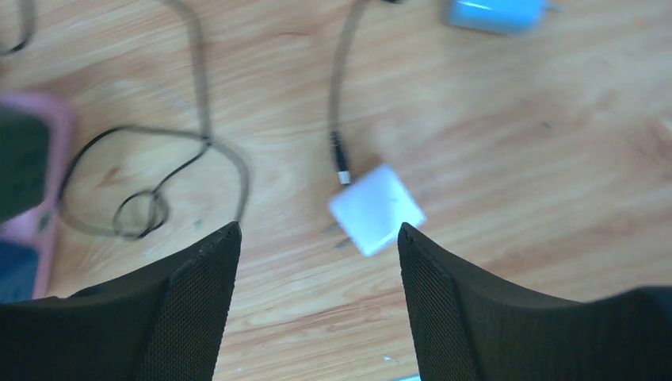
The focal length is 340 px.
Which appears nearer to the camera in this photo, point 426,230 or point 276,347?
point 426,230

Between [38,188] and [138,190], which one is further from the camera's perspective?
[138,190]

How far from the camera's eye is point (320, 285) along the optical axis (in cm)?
23.9

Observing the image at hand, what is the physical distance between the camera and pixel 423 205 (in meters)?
0.225

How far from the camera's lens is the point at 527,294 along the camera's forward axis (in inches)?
2.96

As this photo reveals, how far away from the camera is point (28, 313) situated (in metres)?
0.047

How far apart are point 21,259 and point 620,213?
1.229ft

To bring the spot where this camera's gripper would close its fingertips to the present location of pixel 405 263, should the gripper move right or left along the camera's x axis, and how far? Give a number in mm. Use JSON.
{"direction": "right", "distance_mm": 35}

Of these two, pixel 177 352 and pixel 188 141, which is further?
pixel 188 141

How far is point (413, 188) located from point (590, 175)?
114 mm

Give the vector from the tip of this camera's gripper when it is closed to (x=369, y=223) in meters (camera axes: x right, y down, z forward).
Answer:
(0.027, 0.001, 0.051)

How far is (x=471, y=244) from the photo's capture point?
0.750 ft

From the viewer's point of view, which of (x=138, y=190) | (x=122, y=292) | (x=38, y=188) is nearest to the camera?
(x=122, y=292)

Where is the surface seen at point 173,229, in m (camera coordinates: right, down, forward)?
(-0.111, 0.029, 0.235)

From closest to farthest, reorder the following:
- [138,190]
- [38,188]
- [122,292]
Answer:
[122,292], [38,188], [138,190]

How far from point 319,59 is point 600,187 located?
0.197 meters

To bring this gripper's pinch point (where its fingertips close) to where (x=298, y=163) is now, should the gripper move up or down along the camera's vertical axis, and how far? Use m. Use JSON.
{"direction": "up", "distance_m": 0.036}

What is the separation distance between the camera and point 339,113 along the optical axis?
0.215 metres

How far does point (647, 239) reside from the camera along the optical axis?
223mm

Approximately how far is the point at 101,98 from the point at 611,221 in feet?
1.124

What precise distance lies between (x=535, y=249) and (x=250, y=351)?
0.214m

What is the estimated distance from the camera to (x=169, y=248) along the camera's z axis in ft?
0.781

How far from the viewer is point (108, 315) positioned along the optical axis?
63mm

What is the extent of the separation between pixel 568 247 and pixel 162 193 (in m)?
0.276

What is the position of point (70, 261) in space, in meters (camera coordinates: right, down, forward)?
(-0.189, 0.053, 0.243)

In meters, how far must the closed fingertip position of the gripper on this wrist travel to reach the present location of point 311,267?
0.095

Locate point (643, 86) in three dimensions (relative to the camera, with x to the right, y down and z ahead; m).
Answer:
(0.189, -0.062, 0.205)
